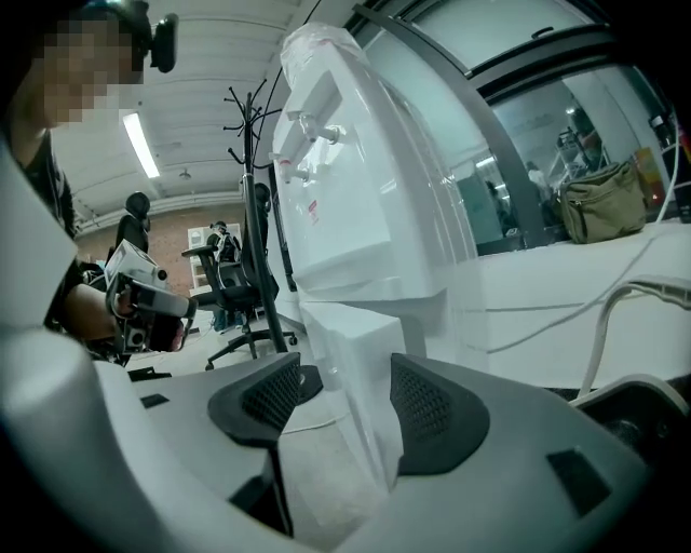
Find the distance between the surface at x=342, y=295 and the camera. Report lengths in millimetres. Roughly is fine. 219 millimeters
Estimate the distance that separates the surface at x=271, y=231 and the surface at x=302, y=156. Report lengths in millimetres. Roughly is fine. 2473 millimeters
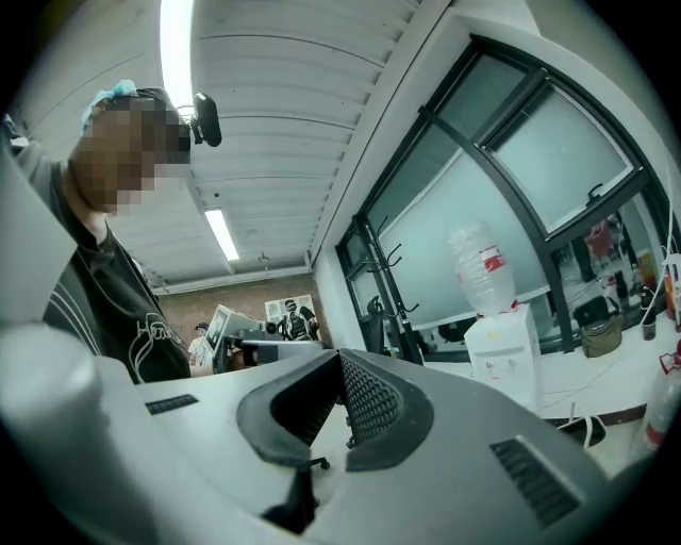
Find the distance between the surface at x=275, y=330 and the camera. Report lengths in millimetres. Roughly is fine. 238 millimeters
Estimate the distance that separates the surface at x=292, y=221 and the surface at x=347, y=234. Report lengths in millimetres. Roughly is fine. 1028 millimeters
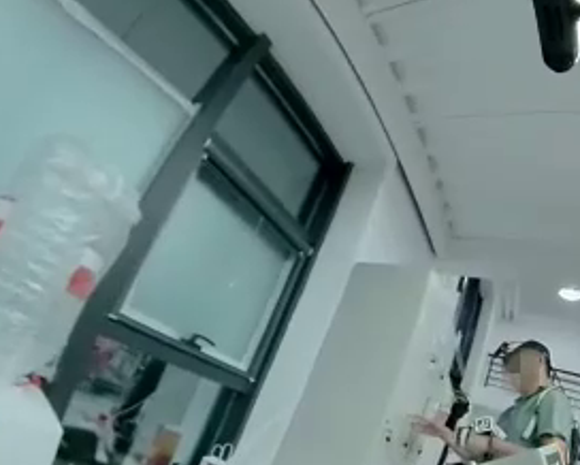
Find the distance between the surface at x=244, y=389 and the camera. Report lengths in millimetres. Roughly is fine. 1475 millimeters
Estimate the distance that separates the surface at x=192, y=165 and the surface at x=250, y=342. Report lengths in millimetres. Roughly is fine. 907 millimeters
